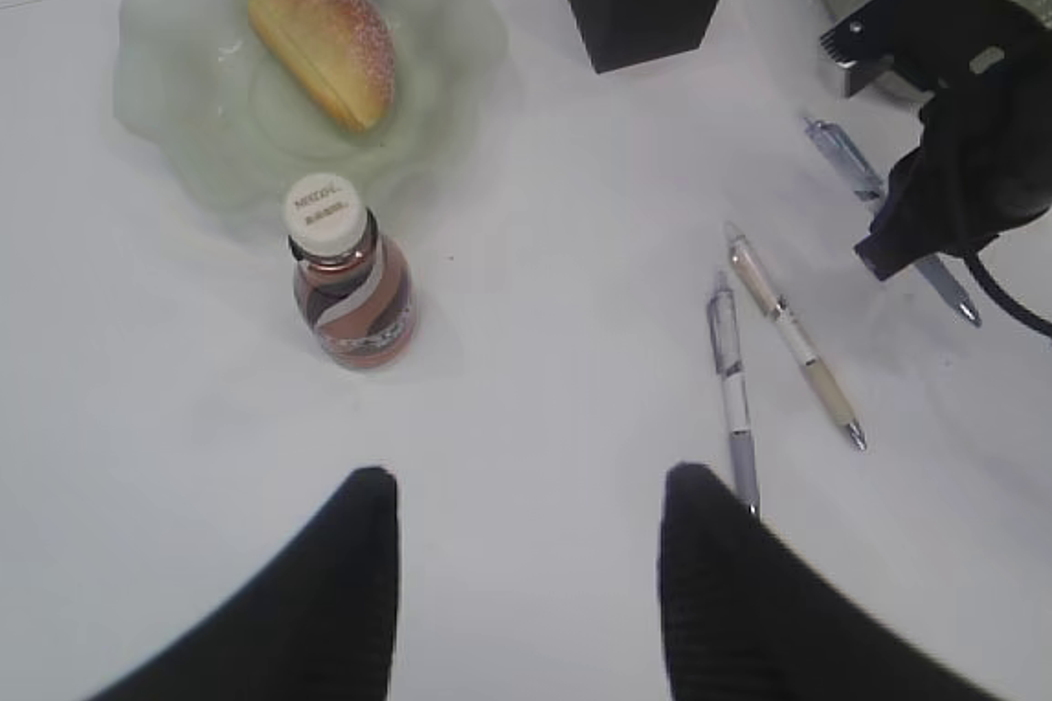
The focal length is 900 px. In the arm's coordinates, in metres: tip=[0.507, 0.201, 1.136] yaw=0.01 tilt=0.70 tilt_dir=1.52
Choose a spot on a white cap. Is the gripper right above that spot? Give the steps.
White cap: at (325, 217)
Going straight down, the gripper lands at: (482, 584)
Error right in the picture ≈ -0.069 m
Error up in the picture ≈ 0.136 m
Picture right, in the arm's axes = (cos(yaw), sin(yaw)) = (cos(0.01), sin(0.01)) = (1.000, 0.010)
Picture up, in the arm's axes = (-sin(yaw), cos(yaw)) = (-0.010, 1.000)
Move = error right × picture right + error up × picture up = -0.069 × (1.000, 0.010) + 0.136 × (-0.010, 1.000) = (-0.070, 0.135) m
Target = tip + move = (0.507, 0.201) + (-0.070, 0.135) = (0.437, 0.336) m
Length of the move = √((-0.070)² + 0.135²) = 0.152 m
Lined up (within 0.02 m)? 0.152 ≥ 0.02, so no
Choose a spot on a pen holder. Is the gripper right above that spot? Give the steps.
Pen holder: at (641, 0)
Going straight down, the gripper lands at: (482, 584)
Error right in the picture ≈ 0.082 m
Error up in the picture ≈ 0.313 m
Picture right, in the arm's axes = (cos(yaw), sin(yaw)) = (cos(0.01), sin(0.01)) = (1.000, 0.010)
Picture up, in the arm's axes = (-sin(yaw), cos(yaw)) = (-0.010, 1.000)
Move = error right × picture right + error up × picture up = 0.082 × (1.000, 0.010) + 0.313 × (-0.010, 1.000) = (0.079, 0.314) m
Target = tip + move = (0.507, 0.201) + (0.079, 0.314) = (0.586, 0.515) m
Length of the move = √(0.079² + 0.314²) = 0.324 m
Lined up (within 0.02 m)? 0.324 ≥ 0.02, so no
